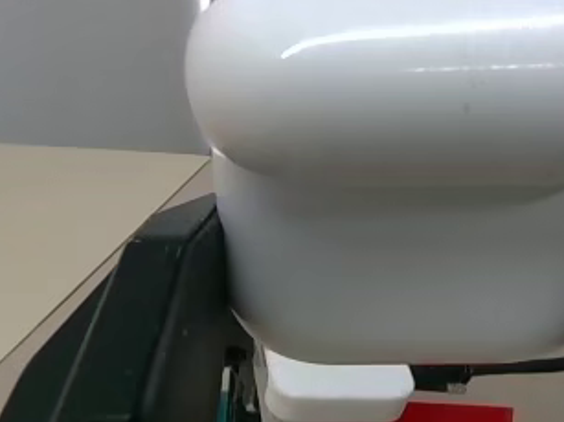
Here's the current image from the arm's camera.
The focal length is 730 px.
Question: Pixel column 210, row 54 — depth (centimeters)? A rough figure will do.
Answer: 7 cm

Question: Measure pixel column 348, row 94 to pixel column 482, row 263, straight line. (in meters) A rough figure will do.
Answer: 0.03 m

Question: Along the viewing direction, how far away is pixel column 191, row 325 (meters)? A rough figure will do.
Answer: 0.08 m

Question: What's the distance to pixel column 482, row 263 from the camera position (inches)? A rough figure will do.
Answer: 3 in

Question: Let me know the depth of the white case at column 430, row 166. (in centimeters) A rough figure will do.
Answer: 8 cm

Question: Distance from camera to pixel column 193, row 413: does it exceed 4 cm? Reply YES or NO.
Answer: YES

